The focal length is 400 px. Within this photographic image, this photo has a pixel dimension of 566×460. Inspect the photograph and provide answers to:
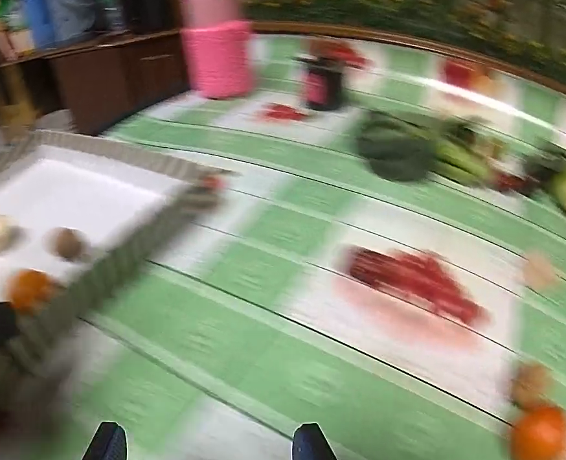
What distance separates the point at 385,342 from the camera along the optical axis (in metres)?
0.202

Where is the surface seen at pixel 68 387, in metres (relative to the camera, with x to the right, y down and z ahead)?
(-0.109, 0.078, 0.170)

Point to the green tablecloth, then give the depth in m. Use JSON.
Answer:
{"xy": [261, 350], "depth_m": 0.196}

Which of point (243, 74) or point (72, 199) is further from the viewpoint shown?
point (243, 74)

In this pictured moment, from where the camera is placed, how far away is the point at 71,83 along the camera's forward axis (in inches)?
57.70

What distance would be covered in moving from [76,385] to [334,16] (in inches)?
51.38

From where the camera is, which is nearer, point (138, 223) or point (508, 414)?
point (508, 414)

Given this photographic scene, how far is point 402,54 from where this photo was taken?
519 millimetres

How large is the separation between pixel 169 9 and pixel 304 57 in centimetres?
99.8

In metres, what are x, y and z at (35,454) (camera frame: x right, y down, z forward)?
(-0.116, 0.102, 0.139)

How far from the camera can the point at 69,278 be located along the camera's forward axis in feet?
0.612

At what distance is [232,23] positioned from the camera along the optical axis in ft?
1.479

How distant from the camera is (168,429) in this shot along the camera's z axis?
157 mm

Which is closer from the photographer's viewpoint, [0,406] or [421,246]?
[0,406]

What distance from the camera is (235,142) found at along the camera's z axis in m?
0.393

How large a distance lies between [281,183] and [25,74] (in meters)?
2.014

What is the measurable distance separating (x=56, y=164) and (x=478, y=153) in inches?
15.96

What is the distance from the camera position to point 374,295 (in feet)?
0.751
